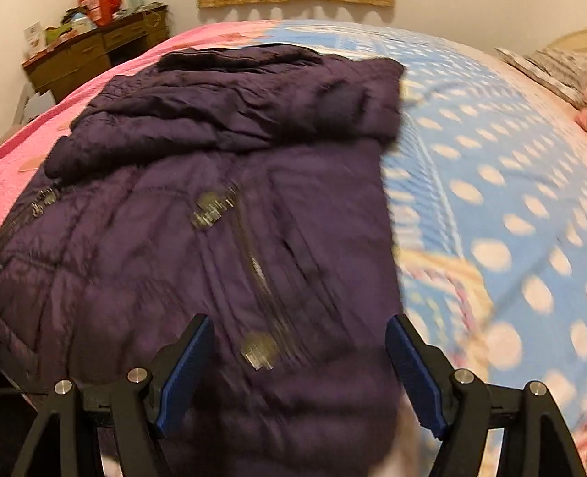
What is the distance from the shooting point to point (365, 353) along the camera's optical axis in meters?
0.114

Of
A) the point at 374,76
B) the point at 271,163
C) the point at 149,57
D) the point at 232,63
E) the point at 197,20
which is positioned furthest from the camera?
the point at 197,20

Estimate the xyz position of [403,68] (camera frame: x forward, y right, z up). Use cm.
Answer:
(29.9, 14.2, 22.2)

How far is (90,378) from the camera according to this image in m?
0.117

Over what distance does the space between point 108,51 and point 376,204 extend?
2.104 metres

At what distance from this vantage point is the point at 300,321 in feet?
0.423

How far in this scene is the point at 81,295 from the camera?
143 millimetres

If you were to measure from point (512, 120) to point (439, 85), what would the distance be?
0.147 m

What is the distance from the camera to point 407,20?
144.8 centimetres

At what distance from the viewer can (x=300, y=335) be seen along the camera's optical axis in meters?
0.124

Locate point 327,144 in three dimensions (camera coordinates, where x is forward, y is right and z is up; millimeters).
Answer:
(222, 28, 77)

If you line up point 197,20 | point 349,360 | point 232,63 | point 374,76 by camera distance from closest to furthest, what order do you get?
1. point 349,360
2. point 374,76
3. point 232,63
4. point 197,20

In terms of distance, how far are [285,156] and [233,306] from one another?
5.01 inches

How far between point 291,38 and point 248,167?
2.220ft

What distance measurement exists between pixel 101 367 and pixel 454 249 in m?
0.234

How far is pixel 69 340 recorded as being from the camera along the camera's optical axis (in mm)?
127

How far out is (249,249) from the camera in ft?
0.517

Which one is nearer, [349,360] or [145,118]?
[349,360]

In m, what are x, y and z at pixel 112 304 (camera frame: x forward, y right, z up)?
(0.137, -0.106, -0.038)

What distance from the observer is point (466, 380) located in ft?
0.208

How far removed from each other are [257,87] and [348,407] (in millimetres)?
261

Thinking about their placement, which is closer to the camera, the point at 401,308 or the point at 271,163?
the point at 401,308
